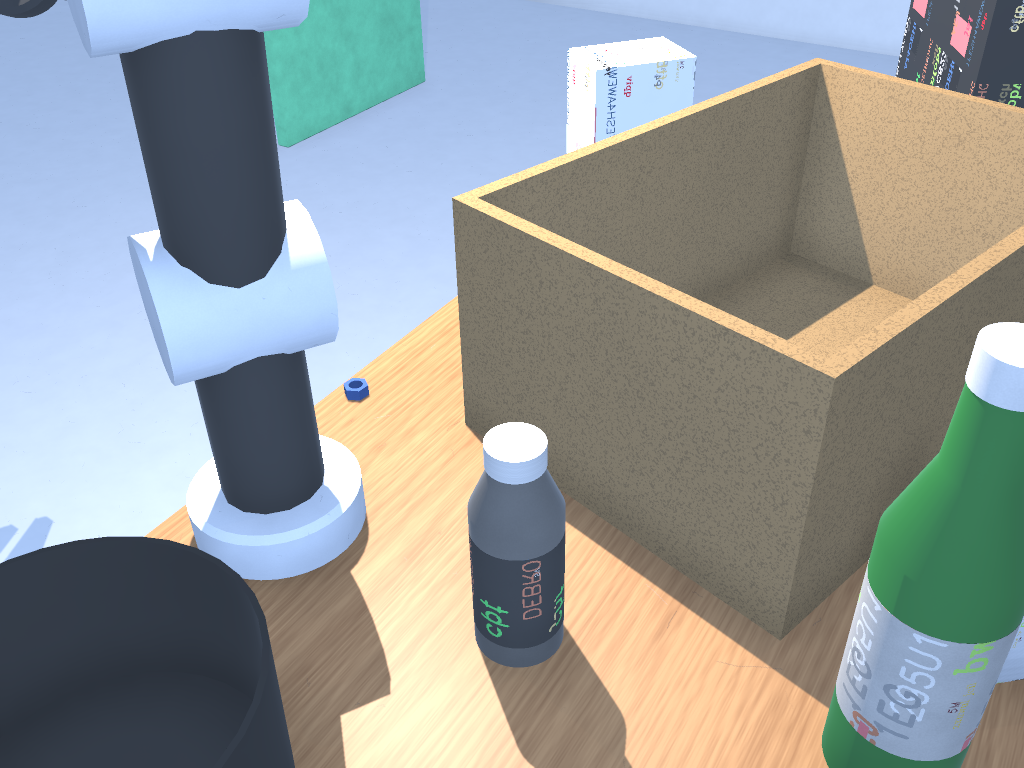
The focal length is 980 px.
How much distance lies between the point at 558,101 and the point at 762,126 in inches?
100.93

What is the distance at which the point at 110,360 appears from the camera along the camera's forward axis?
2.001 m

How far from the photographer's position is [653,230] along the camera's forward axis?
28.19 inches

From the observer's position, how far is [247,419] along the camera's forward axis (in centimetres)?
51.9

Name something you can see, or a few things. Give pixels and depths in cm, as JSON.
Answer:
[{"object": "bottle", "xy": [941, 584], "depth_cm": 36.3}]

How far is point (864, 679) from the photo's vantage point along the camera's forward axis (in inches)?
16.28

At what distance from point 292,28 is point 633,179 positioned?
7.881ft

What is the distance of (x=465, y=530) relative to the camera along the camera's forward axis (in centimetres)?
59.4

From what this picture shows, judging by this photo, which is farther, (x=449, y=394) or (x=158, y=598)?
(x=449, y=394)

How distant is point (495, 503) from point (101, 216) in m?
2.411

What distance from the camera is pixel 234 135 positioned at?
420 millimetres

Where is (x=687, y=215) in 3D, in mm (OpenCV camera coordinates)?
(132, -127, 738)

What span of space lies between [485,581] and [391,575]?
0.334 feet

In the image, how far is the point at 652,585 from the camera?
1.819 feet

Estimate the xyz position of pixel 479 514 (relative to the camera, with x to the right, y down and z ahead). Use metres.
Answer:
(-0.015, 0.062, 0.463)

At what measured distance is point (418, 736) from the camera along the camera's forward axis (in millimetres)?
477

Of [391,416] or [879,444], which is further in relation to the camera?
[391,416]
